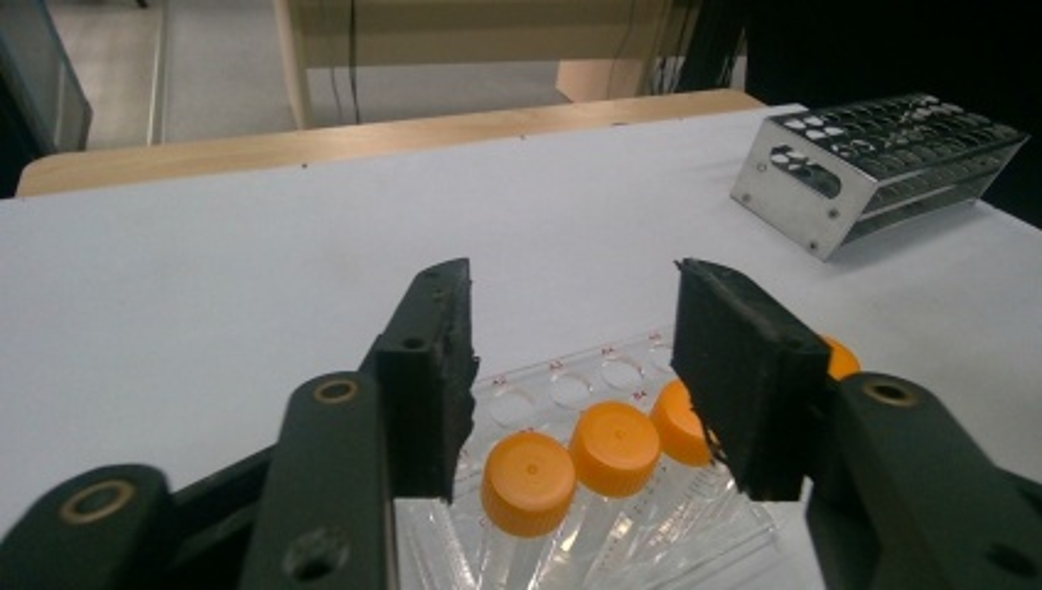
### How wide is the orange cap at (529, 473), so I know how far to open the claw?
2.0 centimetres

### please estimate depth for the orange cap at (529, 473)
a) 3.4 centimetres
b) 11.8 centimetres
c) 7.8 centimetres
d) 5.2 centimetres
b) 11.8 centimetres

